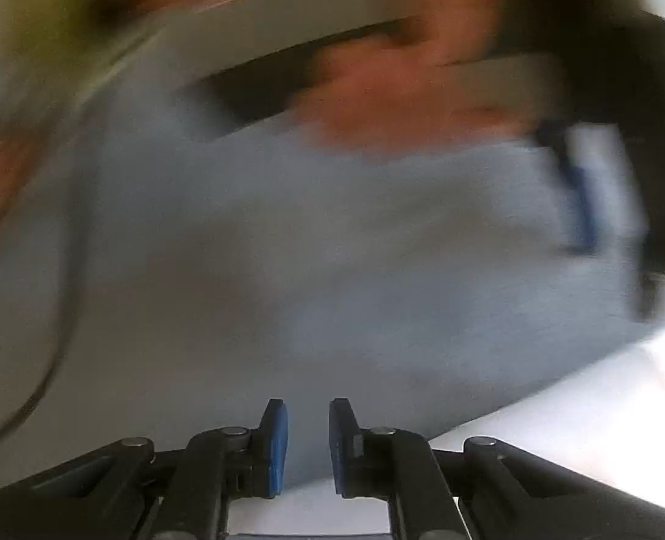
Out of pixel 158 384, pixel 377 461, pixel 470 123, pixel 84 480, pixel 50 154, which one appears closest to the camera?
pixel 84 480

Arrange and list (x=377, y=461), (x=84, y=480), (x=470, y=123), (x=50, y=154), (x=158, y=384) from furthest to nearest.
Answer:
(x=50, y=154) → (x=158, y=384) → (x=470, y=123) → (x=377, y=461) → (x=84, y=480)

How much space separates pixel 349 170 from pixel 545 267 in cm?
11.1

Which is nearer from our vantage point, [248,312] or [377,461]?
[377,461]

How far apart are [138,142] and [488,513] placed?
228 mm

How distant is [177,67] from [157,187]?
0.272 feet

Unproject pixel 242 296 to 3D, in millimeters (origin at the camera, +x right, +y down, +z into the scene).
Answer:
(-39, 11, 198)

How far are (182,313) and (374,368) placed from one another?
87mm

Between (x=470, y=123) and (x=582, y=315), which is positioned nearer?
(x=470, y=123)

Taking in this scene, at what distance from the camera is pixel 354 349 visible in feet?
0.64

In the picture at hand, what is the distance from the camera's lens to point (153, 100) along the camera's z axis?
0.757ft

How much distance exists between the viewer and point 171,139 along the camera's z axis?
0.22 metres

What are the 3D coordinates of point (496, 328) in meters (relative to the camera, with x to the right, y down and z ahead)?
(0.077, 0.026, 0.203)

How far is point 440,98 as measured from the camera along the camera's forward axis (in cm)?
11.7

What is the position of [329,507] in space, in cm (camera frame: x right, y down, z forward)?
(0.0, 9.8, 17.3)

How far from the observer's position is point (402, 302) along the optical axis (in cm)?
20.3

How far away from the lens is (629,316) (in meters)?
0.21

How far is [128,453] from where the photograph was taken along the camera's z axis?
3.09 inches

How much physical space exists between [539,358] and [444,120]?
13.2cm

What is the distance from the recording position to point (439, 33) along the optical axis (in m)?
0.11

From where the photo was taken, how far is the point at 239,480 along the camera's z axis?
8.9 cm

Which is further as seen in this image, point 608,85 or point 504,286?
point 504,286
